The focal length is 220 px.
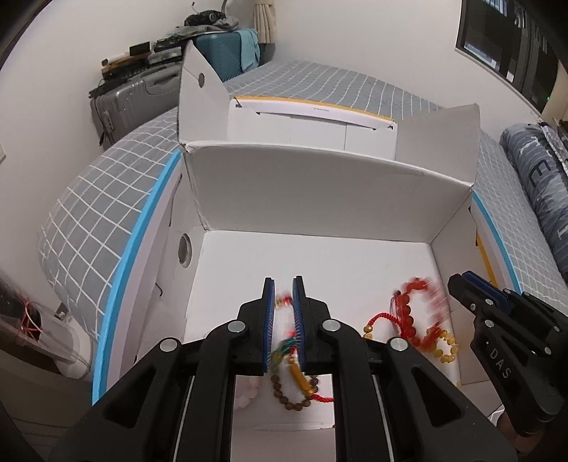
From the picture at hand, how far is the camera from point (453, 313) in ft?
0.67

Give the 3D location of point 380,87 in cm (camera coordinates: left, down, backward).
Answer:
(-47.0, -69.0, -79.3)

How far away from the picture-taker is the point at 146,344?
11.5cm

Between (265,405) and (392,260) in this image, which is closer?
(265,405)

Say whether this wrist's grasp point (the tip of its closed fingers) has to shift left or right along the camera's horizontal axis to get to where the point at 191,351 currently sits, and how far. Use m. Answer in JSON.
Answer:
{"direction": "left", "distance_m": 0.032}

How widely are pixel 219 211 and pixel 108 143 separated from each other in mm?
690

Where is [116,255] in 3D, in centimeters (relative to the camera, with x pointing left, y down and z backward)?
(21.1, 2.9, -21.9)

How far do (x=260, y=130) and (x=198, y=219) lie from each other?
0.23m

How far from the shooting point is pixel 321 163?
0.19m

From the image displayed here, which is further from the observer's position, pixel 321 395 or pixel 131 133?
pixel 131 133

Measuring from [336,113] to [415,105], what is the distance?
738mm

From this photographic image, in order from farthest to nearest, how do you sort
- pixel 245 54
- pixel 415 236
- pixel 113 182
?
1. pixel 245 54
2. pixel 113 182
3. pixel 415 236

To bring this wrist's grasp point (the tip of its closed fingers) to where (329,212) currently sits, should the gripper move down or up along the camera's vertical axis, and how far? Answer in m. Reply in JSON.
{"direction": "up", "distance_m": 0.057}

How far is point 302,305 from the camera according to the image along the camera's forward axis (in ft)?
0.30

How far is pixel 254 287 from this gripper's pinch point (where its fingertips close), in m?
0.10

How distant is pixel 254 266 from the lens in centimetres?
23.6

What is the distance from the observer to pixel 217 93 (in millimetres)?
262

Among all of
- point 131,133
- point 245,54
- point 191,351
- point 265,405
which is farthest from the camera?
point 245,54

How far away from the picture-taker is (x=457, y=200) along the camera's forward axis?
0.20m

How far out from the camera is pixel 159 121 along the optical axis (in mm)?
453

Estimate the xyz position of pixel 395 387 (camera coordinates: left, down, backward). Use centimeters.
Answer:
(-3.3, 4.6, -4.6)

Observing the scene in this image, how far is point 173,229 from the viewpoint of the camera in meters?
0.17

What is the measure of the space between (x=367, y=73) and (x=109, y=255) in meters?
1.27

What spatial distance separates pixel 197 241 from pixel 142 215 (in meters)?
0.11

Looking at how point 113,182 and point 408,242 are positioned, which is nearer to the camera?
point 408,242

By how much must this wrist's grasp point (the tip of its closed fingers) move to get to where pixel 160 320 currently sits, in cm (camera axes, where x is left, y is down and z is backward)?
(9.4, 3.3, -1.0)

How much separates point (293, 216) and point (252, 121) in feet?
0.77
